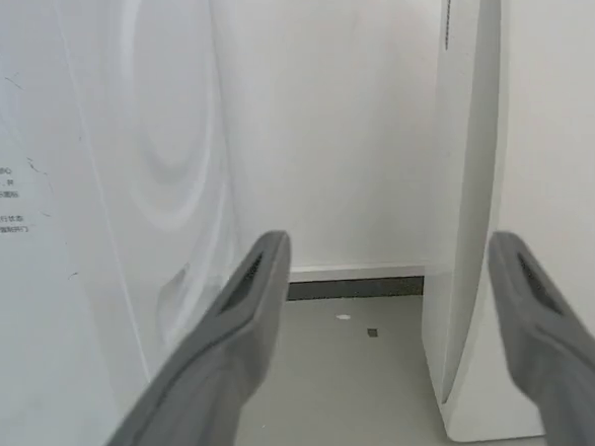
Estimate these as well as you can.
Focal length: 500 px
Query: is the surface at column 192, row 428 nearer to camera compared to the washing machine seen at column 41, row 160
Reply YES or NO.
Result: YES
